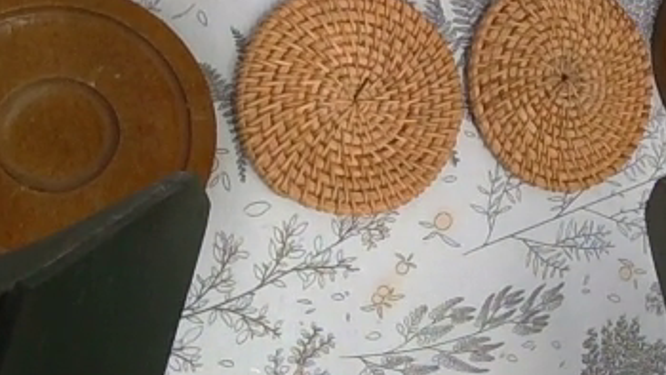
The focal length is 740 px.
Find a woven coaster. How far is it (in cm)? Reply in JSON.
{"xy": [347, 101], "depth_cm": 30.9}
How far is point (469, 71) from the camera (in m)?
0.34
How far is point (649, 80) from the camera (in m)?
0.38
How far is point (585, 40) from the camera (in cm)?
36.6
